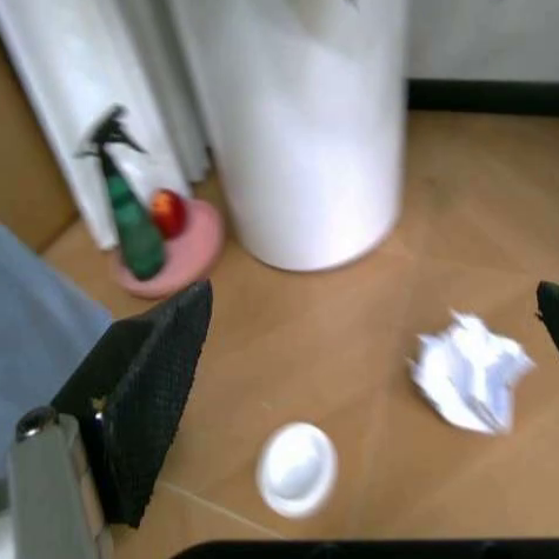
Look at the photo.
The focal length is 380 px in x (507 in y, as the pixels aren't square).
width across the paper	12 centimetres.
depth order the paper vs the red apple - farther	The red apple.
